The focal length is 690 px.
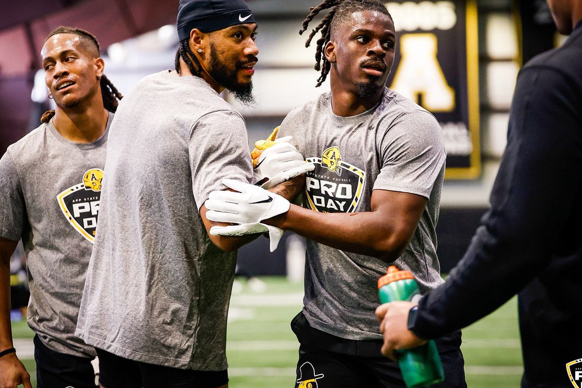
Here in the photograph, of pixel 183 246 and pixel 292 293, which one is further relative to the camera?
pixel 292 293

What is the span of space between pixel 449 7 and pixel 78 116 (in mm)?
11767

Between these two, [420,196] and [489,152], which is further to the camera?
[489,152]

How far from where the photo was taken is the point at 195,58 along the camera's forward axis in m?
2.49

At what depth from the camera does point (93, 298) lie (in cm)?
239

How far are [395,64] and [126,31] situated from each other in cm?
523

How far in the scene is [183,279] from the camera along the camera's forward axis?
2.25 m

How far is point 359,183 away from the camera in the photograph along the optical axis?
2540mm

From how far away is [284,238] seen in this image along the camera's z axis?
1398 cm

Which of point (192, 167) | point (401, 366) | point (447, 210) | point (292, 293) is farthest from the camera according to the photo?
point (447, 210)

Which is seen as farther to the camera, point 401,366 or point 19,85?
point 19,85

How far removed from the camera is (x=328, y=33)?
295 cm

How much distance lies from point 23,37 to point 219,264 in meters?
10.3

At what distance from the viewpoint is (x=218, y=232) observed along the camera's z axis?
2.09m

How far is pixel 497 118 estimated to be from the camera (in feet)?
46.7

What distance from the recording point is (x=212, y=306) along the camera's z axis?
2.35 m

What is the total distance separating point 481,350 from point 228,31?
18.6 ft

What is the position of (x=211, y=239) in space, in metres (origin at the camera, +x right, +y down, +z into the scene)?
(-0.25, 0.14, 2.16)

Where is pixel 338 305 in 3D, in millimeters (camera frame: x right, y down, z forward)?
(177, 411, 2561)

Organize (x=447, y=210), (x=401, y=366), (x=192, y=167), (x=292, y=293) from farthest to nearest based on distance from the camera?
(x=447, y=210) > (x=292, y=293) > (x=192, y=167) > (x=401, y=366)

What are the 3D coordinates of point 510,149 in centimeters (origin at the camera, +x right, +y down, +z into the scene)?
(48, -10, 152)

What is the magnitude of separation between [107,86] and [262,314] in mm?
6440

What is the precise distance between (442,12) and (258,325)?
796 centimetres
